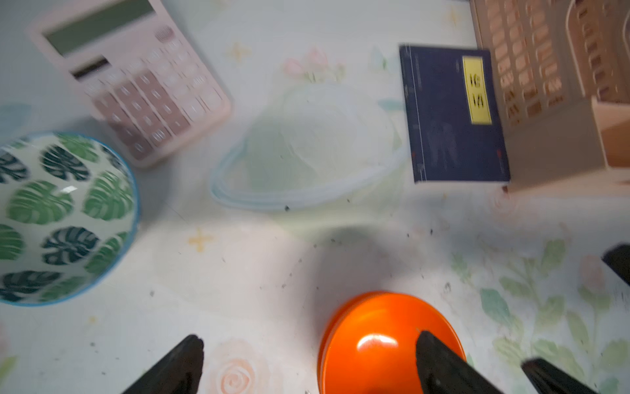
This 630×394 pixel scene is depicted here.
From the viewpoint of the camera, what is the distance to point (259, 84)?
0.27m

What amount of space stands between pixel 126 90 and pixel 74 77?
0.04 m

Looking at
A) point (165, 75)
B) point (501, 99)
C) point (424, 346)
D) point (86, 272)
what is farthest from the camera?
point (501, 99)

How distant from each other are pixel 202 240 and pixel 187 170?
0.238 ft

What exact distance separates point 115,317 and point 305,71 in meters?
0.32

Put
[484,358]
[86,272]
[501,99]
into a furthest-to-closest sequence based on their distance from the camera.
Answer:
[501,99] → [484,358] → [86,272]

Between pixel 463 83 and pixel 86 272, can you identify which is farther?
pixel 463 83

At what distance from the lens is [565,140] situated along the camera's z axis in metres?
0.23

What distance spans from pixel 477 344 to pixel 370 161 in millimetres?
238

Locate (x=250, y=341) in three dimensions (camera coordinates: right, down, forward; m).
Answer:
(-0.057, 0.122, 0.221)

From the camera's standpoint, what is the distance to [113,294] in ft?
0.69

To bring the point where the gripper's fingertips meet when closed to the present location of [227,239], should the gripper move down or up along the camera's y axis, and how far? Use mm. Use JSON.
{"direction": "up", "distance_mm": 22}

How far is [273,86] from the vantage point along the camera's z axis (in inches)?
10.59

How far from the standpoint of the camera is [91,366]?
0.647 ft

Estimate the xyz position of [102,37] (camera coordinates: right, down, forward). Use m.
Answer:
(-0.198, -0.156, 0.213)

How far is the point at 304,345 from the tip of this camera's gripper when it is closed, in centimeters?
15.5

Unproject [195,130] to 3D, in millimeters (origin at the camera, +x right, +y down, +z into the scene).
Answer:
(-119, -79, 233)

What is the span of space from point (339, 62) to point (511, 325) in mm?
378

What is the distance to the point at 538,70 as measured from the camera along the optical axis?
0.844 ft

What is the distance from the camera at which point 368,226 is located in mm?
260

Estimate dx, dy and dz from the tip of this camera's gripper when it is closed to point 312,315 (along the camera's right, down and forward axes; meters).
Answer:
(0.004, 0.053, 0.139)

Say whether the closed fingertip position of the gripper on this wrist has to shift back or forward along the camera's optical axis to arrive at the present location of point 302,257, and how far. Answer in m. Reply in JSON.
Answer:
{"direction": "forward", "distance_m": 0.147}

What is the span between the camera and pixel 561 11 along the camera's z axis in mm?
238

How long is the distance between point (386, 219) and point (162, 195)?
0.25m

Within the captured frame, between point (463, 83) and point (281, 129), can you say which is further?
point (463, 83)

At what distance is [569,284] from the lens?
0.964ft

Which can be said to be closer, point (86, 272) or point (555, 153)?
point (86, 272)
